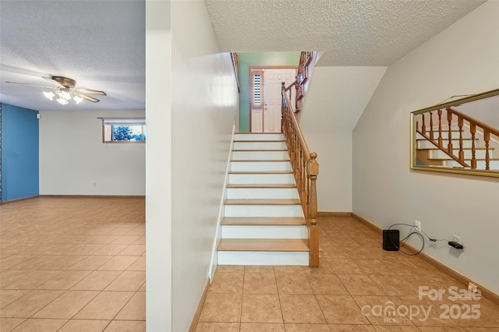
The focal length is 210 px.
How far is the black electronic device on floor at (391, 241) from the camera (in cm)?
258.2
